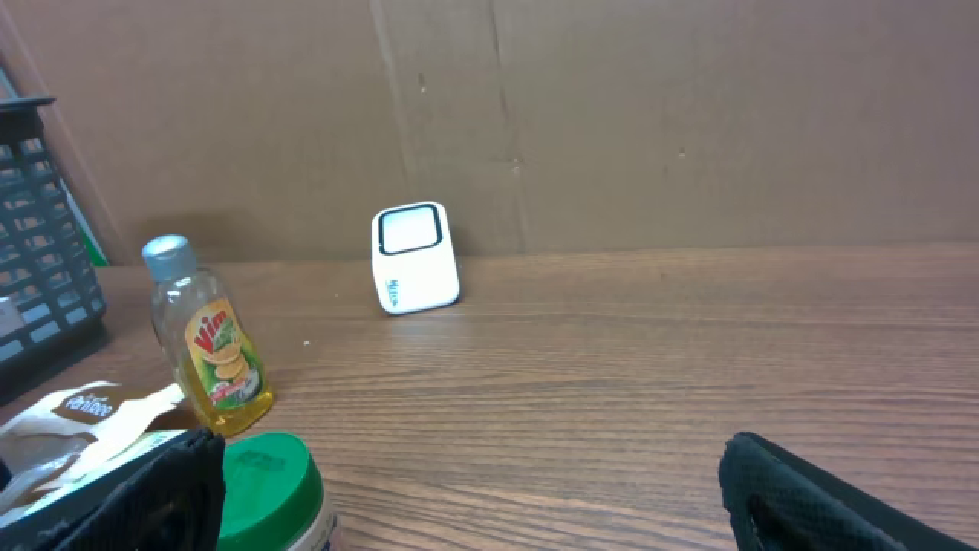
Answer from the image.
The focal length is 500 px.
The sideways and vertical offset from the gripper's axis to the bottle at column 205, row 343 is 22 centimeters left and 13 centimeters down.
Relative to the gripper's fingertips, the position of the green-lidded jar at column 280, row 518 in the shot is lower.
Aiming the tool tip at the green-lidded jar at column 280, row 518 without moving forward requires 9 centimeters left and 12 centimeters down.
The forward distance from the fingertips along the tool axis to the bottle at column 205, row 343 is 25 centimeters.
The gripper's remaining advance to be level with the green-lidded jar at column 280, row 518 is 9 centimeters.
